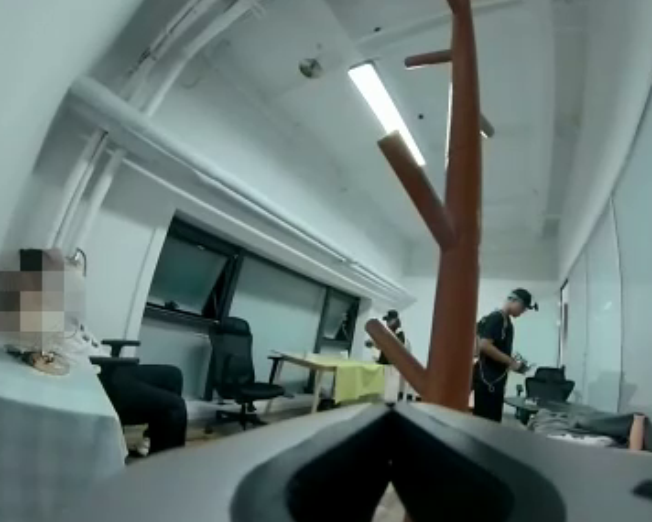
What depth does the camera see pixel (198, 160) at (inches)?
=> 81 inches
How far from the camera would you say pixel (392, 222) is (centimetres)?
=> 525 centimetres
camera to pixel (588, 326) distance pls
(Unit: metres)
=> 2.20 metres
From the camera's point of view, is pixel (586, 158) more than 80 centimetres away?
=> Yes
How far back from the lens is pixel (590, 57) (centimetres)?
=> 138 centimetres
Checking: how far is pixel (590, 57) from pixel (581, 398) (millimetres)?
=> 3630 millimetres
